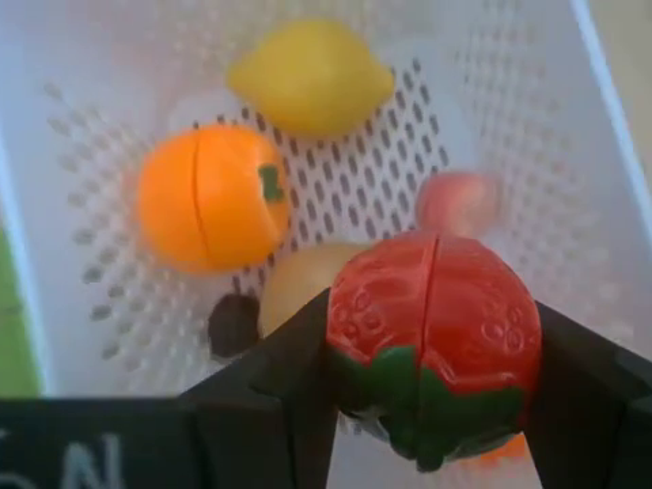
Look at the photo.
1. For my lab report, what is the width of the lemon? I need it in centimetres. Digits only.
4.3
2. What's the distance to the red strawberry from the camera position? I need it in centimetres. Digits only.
7.1
